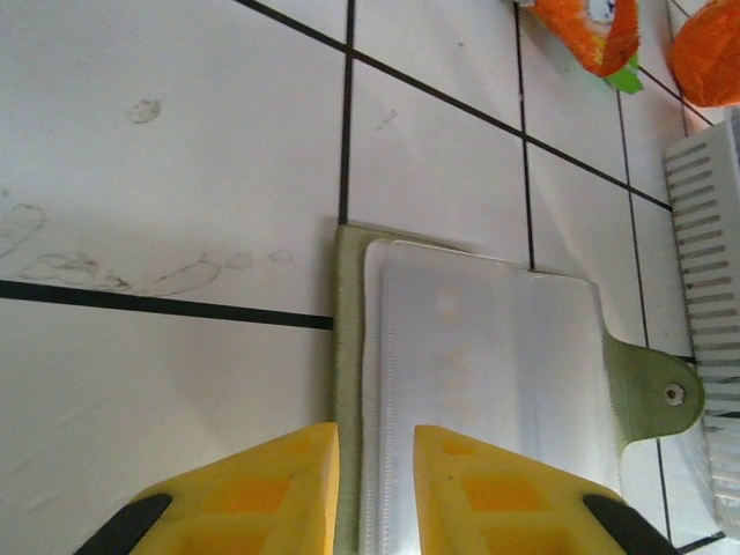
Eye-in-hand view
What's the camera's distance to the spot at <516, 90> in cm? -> Approximately 22.2 centimetres
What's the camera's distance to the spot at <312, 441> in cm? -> Approximately 8.2 centimetres
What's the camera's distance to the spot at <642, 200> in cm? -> Approximately 28.0 centimetres
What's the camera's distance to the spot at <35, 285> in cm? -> Approximately 10.1 centimetres
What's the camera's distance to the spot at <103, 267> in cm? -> Approximately 10.9 centimetres
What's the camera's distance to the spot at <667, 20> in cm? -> Approximately 36.1 centimetres
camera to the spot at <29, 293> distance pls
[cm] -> Approximately 10.0 centimetres
